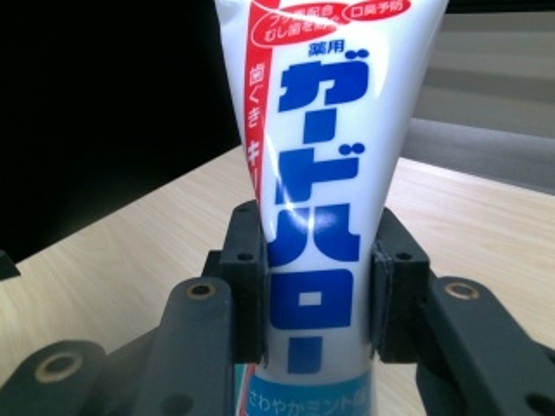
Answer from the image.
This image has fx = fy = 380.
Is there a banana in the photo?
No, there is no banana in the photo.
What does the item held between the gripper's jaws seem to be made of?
It seems to be made of soft, glossy plastic.
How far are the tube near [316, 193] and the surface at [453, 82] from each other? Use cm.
Close to 144.8 centimetres.
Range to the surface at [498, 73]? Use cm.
It's 120.8 centimetres away.
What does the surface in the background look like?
It is a pale, light-brown surface with a wood-grain look.
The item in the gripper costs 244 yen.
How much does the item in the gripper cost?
244 yen
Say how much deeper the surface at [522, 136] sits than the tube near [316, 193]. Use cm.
Estimated 116.2 centimetres.
